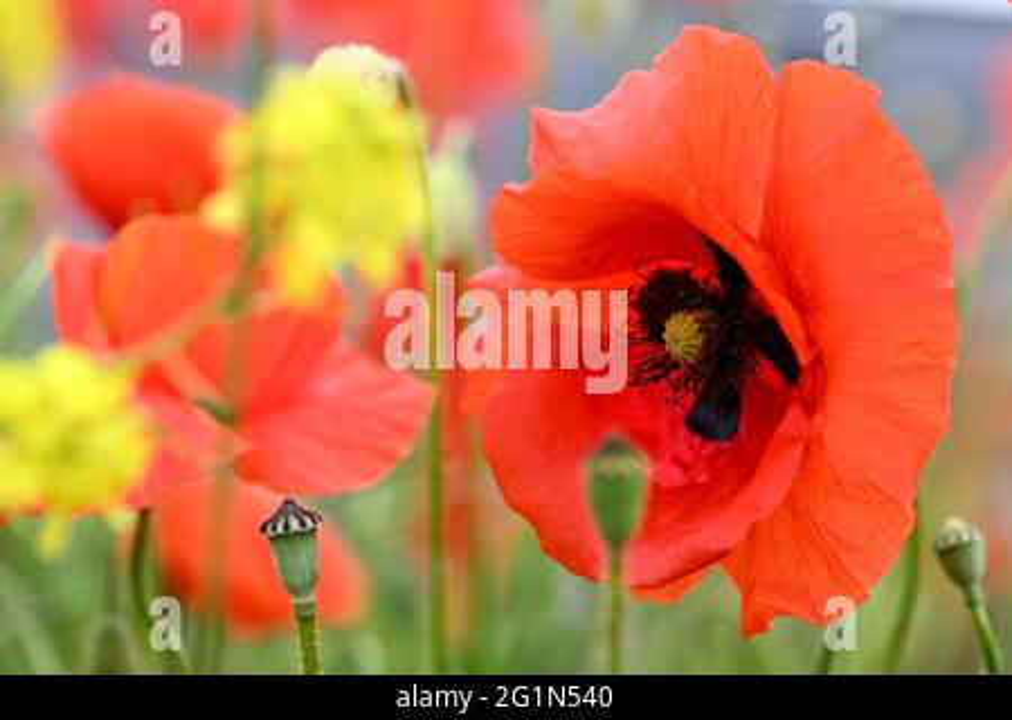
In the real scene, the poppy seed pod at 295,550 and point 579,437 are separated by 62 mm, point to point.
From the lens, point 181,268 is about 498 mm away.
The actual distance between the red poppy petal at 855,343 and the large red poppy bloom at 763,320 is close to 44 mm.
The camera sees the large red poppy bloom at 763,320 at a depth of 489 mm.
